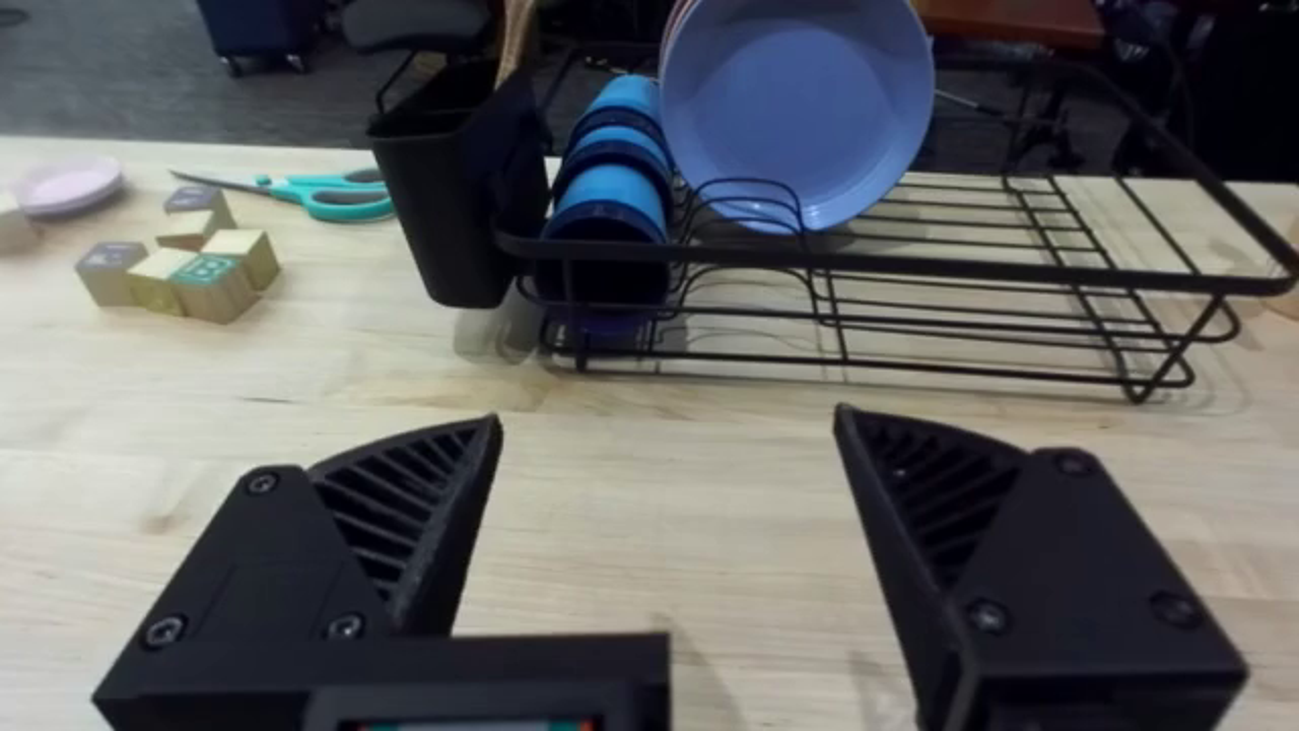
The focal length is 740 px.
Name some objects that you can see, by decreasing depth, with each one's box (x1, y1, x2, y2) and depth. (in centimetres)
pink plate: [12, 154, 124, 217], 58.8 cm
teal scissors: [170, 169, 394, 223], 57.5 cm
wooden alphabet block: [164, 185, 237, 229], 52.3 cm
wooden alphabet block: [0, 191, 39, 252], 51.9 cm
blue plate: [662, 0, 934, 234], 49.9 cm
wooden alphabet block: [156, 211, 217, 252], 49.1 cm
wooden alphabet block: [203, 229, 280, 290], 47.8 cm
wooden alphabet block: [75, 242, 148, 307], 45.9 cm
wooden alphabet block: [128, 248, 199, 317], 45.6 cm
wooden alphabet block: [170, 254, 256, 325], 44.8 cm
blue cup: [534, 164, 670, 335], 39.1 cm
black utensil holder: [367, 61, 548, 309], 35.3 cm
black wire dish rack: [495, 59, 1299, 404], 34.8 cm

